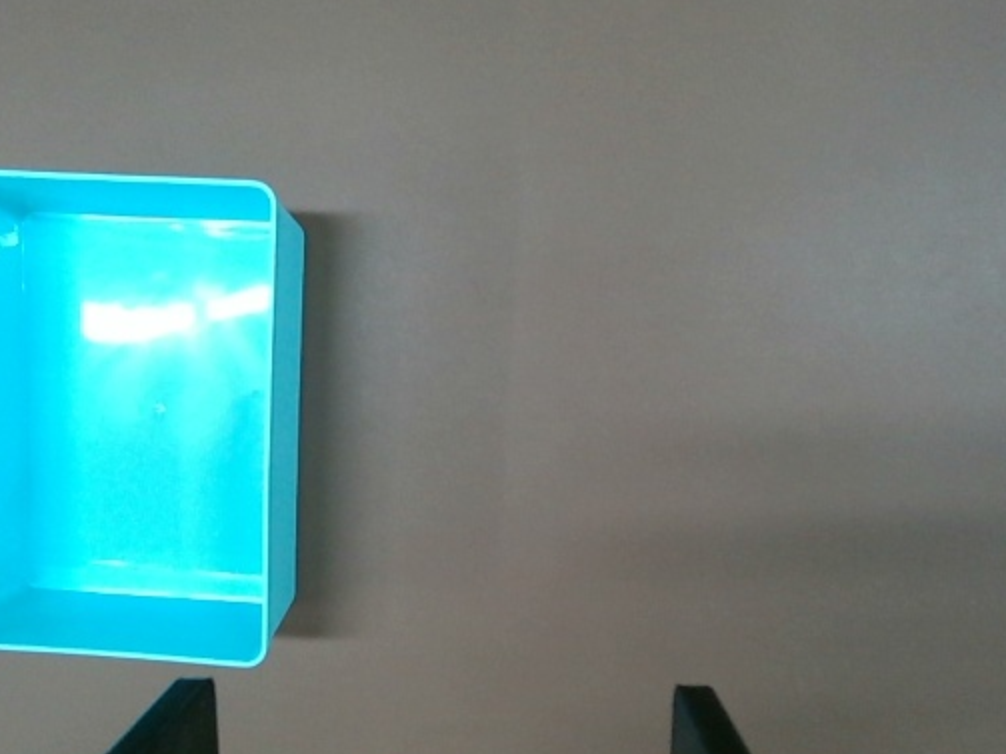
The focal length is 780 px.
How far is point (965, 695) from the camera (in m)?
0.615
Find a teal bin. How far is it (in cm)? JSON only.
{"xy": [109, 319], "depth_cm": 60.0}
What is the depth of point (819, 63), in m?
0.566
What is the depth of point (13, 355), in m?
0.595
